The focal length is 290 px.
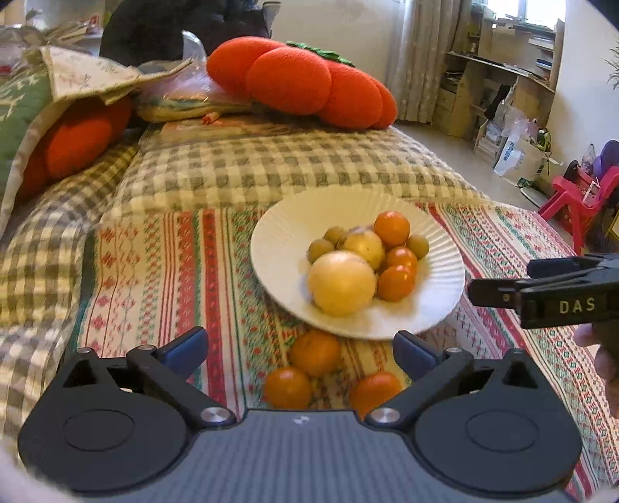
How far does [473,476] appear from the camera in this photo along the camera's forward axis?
35 mm

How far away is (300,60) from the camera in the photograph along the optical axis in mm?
356

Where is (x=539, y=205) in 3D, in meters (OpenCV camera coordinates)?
(1.377, -0.341, 1.216)

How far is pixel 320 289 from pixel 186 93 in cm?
47.5

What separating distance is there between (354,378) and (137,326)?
0.687ft

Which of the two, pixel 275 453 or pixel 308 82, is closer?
pixel 275 453

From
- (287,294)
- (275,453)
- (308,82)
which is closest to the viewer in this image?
(275,453)

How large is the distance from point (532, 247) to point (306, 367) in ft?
1.422

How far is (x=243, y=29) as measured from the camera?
2.317 feet

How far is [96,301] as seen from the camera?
0.839 ft

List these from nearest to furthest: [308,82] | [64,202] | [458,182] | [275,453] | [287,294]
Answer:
[275,453] < [287,294] < [64,202] < [308,82] < [458,182]

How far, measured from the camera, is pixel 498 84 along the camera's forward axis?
1472 mm

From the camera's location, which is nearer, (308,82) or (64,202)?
(64,202)

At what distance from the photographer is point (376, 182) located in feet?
1.225

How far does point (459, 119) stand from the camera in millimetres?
1888

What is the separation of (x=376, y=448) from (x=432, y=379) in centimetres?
3.4

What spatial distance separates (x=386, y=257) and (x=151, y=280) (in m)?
0.253

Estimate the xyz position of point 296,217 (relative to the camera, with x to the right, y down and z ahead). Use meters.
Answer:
(-0.005, -0.052, 0.320)

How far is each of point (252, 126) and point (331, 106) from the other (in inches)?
5.22

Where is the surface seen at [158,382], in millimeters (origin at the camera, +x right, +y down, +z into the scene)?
(-41, 34, 71)

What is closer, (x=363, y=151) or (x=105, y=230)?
(x=105, y=230)

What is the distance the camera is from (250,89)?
37.4cm

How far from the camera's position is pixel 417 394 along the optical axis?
67 millimetres
